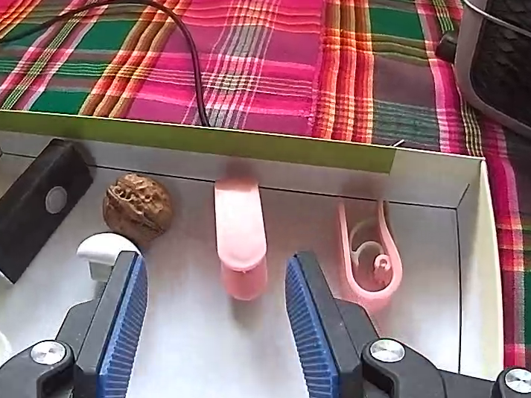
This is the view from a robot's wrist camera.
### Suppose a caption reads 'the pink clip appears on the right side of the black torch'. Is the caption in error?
No

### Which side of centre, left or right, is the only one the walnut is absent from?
Right

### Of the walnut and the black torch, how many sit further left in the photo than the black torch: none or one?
None

